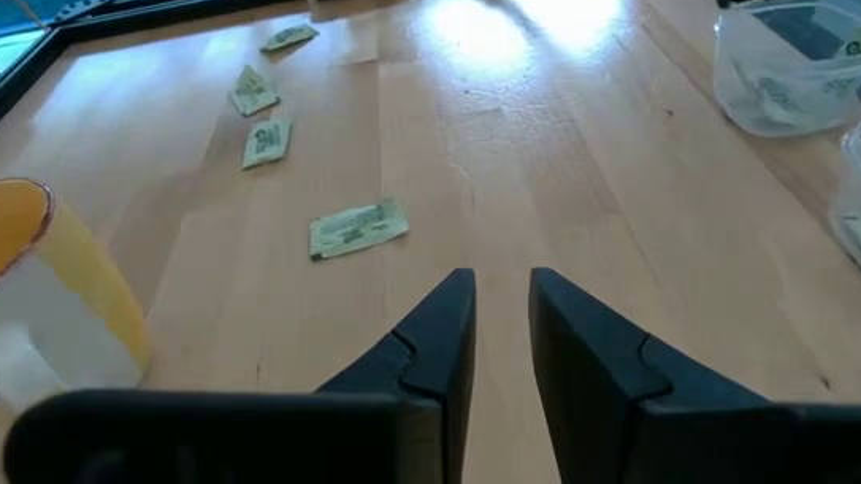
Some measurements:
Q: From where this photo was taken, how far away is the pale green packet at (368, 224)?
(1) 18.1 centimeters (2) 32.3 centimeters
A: 2
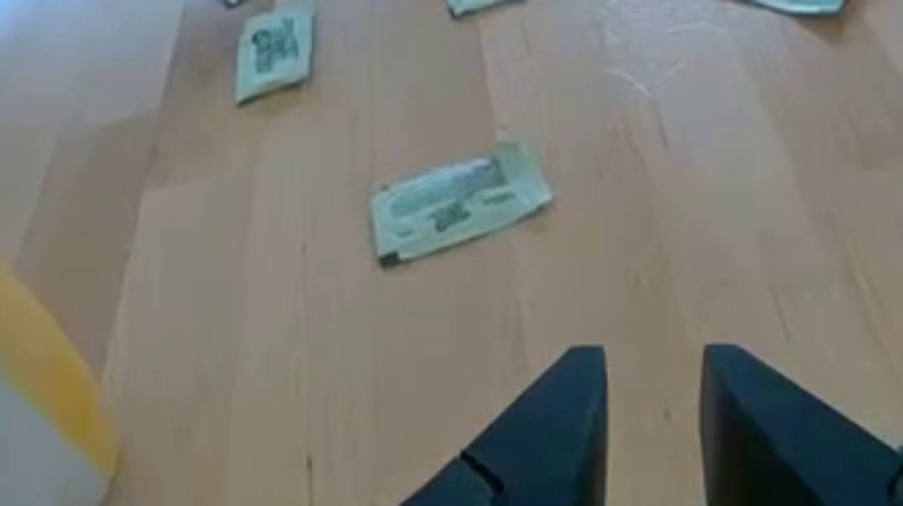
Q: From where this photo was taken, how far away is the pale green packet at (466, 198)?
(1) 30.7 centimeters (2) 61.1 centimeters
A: 1
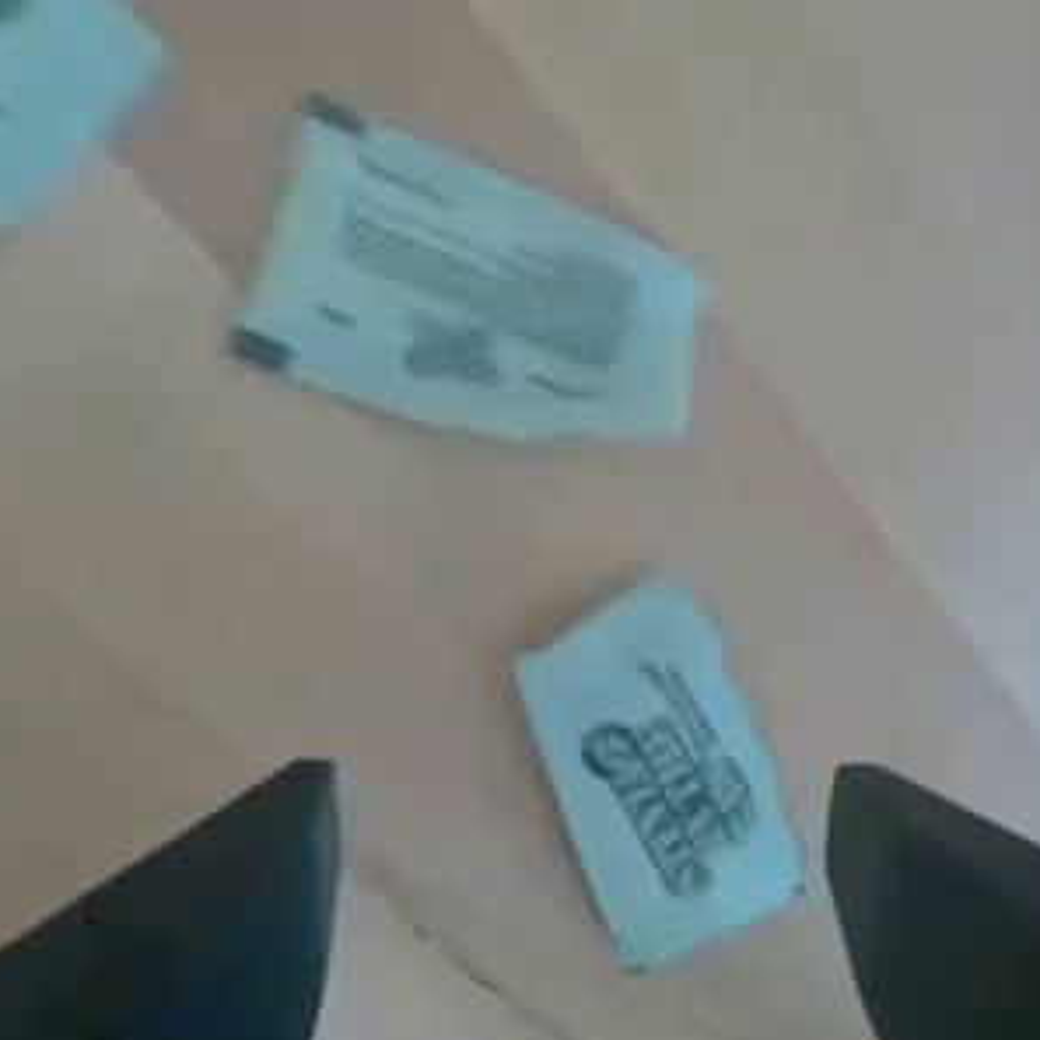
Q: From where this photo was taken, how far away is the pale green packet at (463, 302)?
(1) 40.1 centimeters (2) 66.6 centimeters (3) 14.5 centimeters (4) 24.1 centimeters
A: 3
